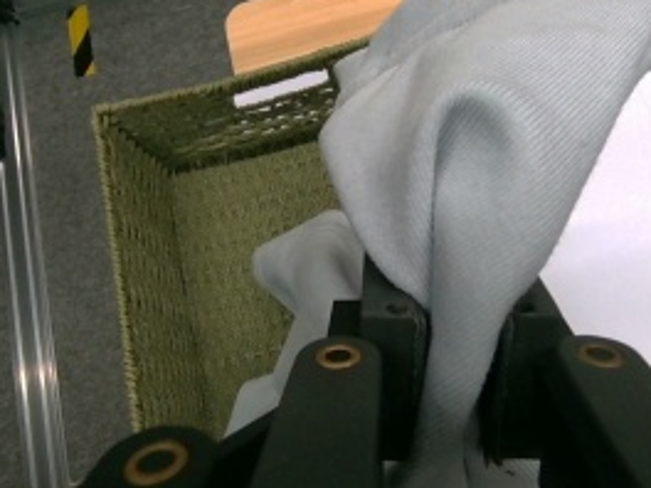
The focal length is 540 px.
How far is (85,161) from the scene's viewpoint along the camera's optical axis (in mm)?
1286

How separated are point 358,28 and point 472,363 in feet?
1.618

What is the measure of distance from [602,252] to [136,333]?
367 millimetres

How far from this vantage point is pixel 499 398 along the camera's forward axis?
82mm

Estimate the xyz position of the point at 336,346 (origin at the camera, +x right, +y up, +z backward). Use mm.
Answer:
(2, -15, -78)

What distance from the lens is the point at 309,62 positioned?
1.275 feet

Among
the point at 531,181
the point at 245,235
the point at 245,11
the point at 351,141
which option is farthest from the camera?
the point at 245,11

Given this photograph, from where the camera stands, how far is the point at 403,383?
0.084 meters

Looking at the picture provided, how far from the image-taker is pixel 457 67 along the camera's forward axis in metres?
0.079

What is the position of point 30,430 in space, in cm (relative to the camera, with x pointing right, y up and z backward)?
(-61.4, -39.1, -118.0)

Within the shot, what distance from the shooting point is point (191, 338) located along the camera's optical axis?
46.0 centimetres

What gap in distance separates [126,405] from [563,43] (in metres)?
1.251

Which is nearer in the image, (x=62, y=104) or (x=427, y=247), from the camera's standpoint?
(x=427, y=247)

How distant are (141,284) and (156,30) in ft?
3.588

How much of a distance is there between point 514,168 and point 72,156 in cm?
137.6

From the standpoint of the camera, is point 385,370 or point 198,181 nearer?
point 385,370

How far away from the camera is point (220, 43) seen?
1279 millimetres

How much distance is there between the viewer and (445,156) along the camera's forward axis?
8.0 centimetres

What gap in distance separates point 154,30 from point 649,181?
3.957ft

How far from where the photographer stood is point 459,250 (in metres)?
0.079

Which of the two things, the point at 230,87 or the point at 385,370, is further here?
the point at 230,87

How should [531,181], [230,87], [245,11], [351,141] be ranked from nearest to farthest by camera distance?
[531,181] → [351,141] → [230,87] → [245,11]

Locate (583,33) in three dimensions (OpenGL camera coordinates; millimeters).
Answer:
(39, 32, -76)
